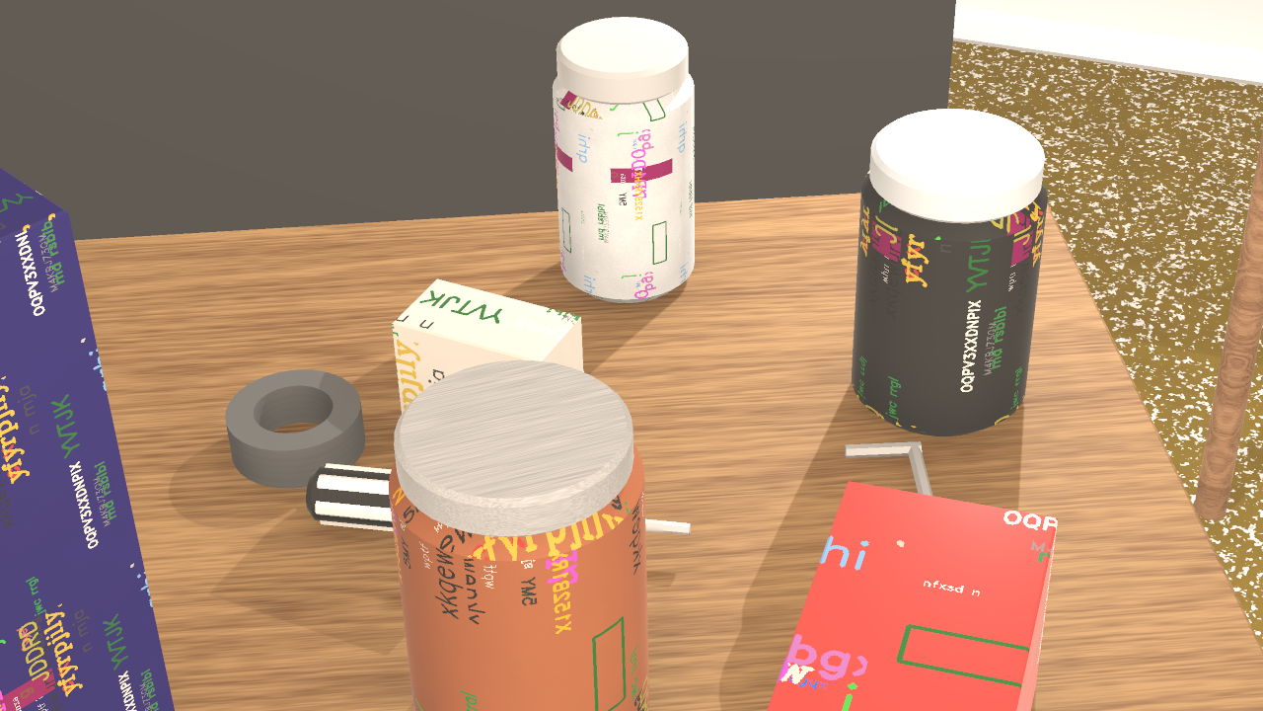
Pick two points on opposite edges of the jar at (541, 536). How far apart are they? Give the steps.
Real span ≈ 7.8 cm
Opposite edges: (395, 539), (644, 534)
Span in the image = √((644 - 395)² + (539 - 534)²) = 249 px
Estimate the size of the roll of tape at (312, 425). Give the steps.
Real span ≈ 5.3 cm
Opposite edges: (228, 440), (362, 417)
Span in the image = √((362 - 228)² + (440 - 417)²) = 136 px
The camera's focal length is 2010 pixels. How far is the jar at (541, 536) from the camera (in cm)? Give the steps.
Distance = focal length × real span / span in the image = 2010 × 7.8 / 249 = 63.0 cm
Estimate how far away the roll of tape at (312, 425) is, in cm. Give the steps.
Distance = focal length × real span / span in the image = 2010 × 5.3 / 136 = 78.3 cm
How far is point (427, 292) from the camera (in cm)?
80.1
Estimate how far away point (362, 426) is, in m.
0.82
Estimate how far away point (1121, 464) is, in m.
0.80
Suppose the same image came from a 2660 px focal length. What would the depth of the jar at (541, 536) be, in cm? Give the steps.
Distance = focal length × real span / span in the image = 2660 × 7.8 / 249 = 83.3 cm
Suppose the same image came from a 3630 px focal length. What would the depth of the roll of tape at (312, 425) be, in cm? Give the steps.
Distance = focal length × real span / span in the image = 3630 × 5.3 / 136 = 141.5 cm
